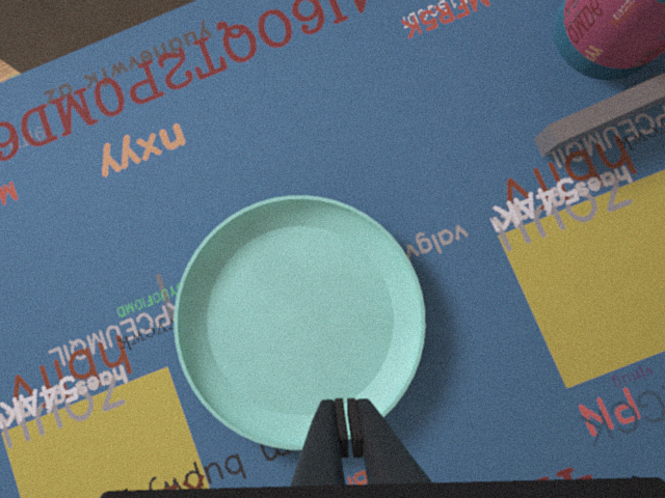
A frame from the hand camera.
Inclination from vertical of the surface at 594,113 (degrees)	90
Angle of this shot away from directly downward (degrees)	7
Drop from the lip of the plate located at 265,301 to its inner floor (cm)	1
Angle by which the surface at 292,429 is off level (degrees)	30
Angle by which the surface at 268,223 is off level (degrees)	26
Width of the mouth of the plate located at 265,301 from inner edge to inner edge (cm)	13
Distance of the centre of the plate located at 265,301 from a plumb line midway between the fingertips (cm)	4
